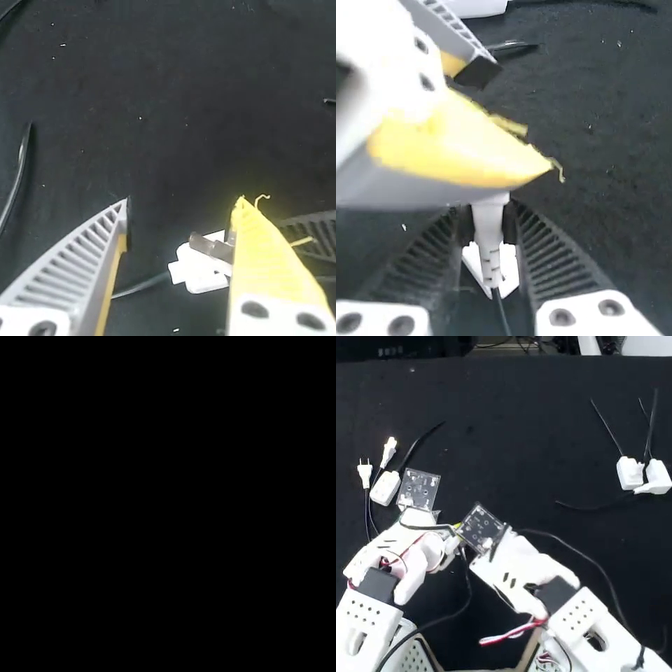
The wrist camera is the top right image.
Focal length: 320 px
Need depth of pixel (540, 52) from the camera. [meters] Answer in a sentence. The z-distance from the camera to pixel (540, 52) is 0.231 meters.
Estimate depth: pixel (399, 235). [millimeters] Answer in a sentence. Pixel (399, 235) is at a depth of 176 millimeters.
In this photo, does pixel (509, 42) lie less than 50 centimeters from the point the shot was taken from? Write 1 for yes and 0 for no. 1
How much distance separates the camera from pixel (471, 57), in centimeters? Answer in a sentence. The estimated depth of pixel (471, 57) from the camera is 10.9 centimeters.
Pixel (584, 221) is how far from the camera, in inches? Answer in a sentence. The z-distance from the camera to pixel (584, 221) is 7.6 inches.
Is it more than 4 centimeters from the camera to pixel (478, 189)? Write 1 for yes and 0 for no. 1
